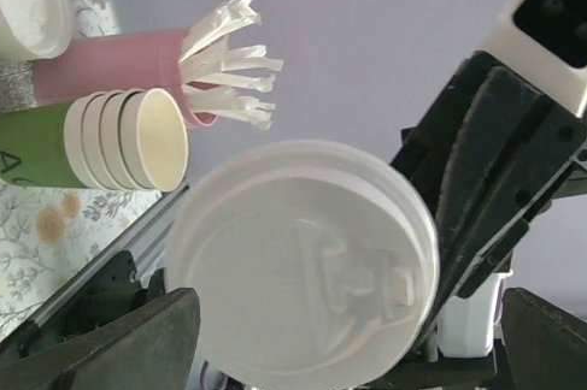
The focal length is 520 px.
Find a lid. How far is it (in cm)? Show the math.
Location: (301, 249)
Edges: (168, 267), (438, 267)
Size in pixels = 438 - 168 = 270 px
Physical size ≈ 8.7 cm
Depth = focal length * physical size / size in pixels = 520 * 8.7 / 270 = 16.8 cm
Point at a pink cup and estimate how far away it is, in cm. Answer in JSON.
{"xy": [117, 61], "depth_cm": 50.8}
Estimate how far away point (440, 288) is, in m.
0.197
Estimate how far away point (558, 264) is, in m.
0.874
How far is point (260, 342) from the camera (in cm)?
17.3
